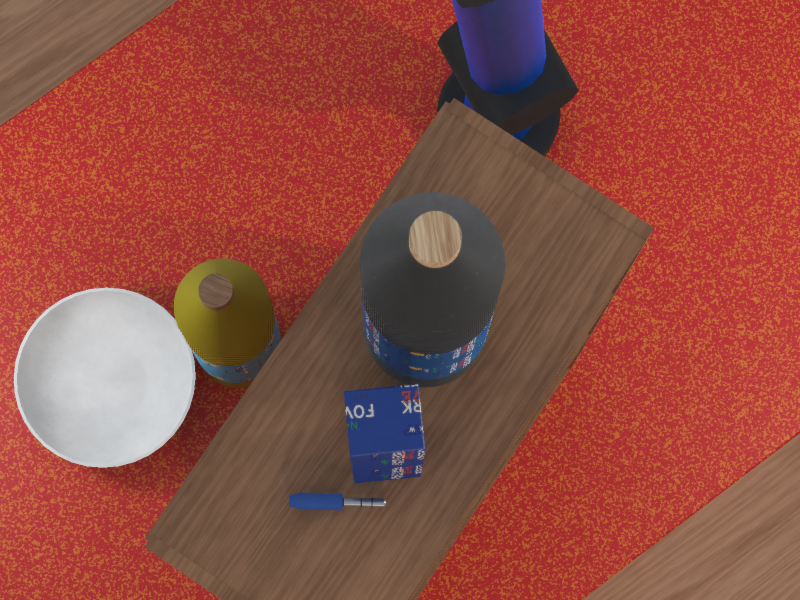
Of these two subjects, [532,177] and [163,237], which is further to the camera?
[163,237]

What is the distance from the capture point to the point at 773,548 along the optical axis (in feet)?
9.071

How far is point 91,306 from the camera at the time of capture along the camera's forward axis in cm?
216.2

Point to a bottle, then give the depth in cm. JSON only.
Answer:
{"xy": [227, 320], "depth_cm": 191.3}

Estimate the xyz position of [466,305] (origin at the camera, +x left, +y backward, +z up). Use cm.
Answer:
(-3.9, -128.0, -0.3)

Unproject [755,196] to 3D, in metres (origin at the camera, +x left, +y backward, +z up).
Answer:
(-0.365, -2.217, 0.106)

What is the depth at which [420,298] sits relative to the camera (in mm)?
1267

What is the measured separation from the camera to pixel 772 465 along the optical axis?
9.133ft

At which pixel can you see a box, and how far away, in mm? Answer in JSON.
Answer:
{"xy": [385, 433], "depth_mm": 1333}

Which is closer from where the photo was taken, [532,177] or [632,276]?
[532,177]

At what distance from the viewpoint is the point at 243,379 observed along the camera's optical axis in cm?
212.1

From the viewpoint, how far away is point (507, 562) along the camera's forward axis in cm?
215.0

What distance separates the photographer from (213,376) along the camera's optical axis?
2137 millimetres

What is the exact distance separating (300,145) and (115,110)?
0.639 ft

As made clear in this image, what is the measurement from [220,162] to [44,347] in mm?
262

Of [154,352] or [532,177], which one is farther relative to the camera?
[154,352]

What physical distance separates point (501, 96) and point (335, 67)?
11.78 inches

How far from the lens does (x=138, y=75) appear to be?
7.332 ft

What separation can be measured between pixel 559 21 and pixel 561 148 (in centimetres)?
13.6
